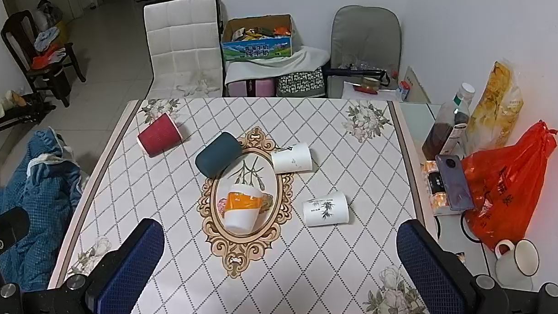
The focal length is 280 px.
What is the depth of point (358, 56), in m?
1.408
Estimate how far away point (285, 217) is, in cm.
59.4
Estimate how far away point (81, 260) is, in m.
0.487
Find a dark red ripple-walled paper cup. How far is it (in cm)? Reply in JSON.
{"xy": [161, 134], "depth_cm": 67.6}
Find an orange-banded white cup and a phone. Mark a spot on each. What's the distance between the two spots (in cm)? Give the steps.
Orange-banded white cup: at (244, 200), depth ≈ 54.4 cm
Phone: at (450, 165), depth ≈ 60.3 cm
Gap in the image plane ≈ 49.2 cm
Depth gap = 60.3 - 54.4 = 5.9 cm
Total distance = √(gap in the image plane² + depth gap²) = √(49.2² + 5.9²) = 49.6 cm
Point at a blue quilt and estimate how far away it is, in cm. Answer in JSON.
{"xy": [44, 183], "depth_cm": 81.7}
